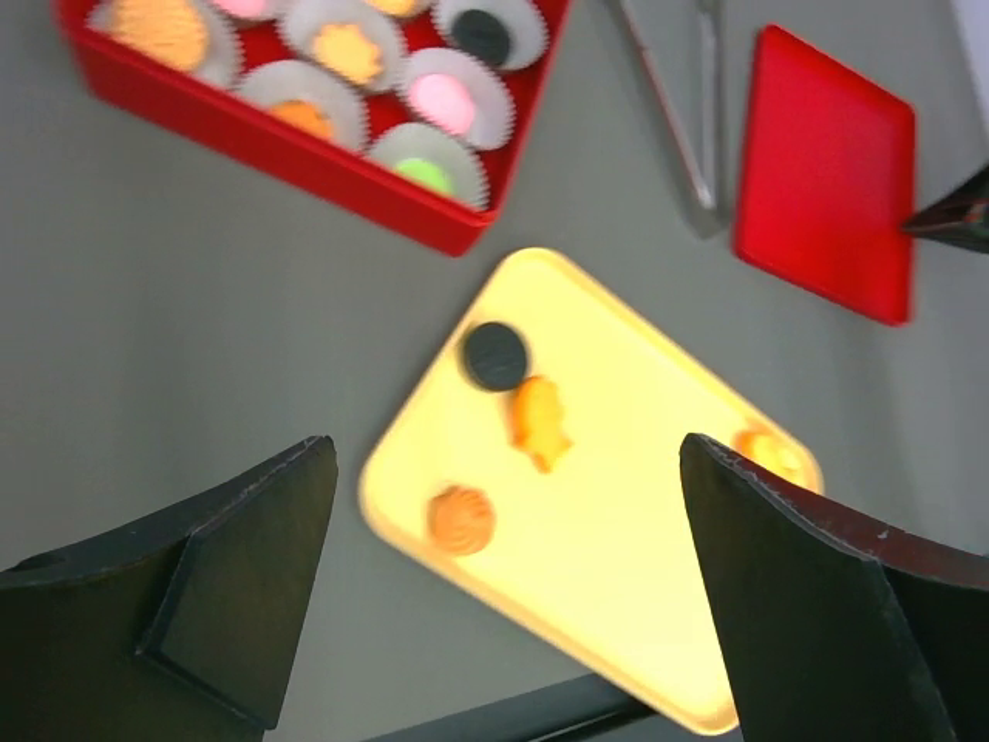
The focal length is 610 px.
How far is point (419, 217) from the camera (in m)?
0.367
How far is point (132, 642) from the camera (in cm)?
7.2
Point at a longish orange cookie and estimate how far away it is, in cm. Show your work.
Pixel: (541, 419)
Opposite edges: (527, 379), (549, 470)
Apparent size = √((549 - 527)² + (470 - 379)²) = 94 px
Physical size ≈ 6.1 cm
Depth = focal length × physical size / apparent size = 610 × 6.1 / 94 = 39.6 cm
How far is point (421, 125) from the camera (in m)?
0.381
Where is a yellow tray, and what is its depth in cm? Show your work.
Pixel: (649, 534)
Opposite edges: (528, 629), (696, 360)
Apparent size = √((696 - 528)² + (629 - 360)²) = 317 px
Physical size ≈ 22.5 cm
Depth = focal length × physical size / apparent size = 610 × 22.5 / 317 = 43.3 cm
